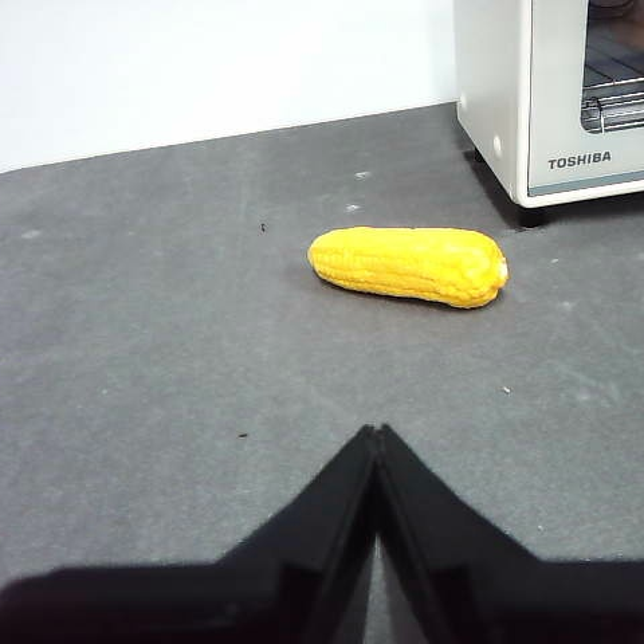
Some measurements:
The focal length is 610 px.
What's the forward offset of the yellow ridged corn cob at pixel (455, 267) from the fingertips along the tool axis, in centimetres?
22.6 cm.
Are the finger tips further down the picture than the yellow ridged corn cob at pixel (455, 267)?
Yes.
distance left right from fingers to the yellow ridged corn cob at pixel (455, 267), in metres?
Right by 0.044 m.
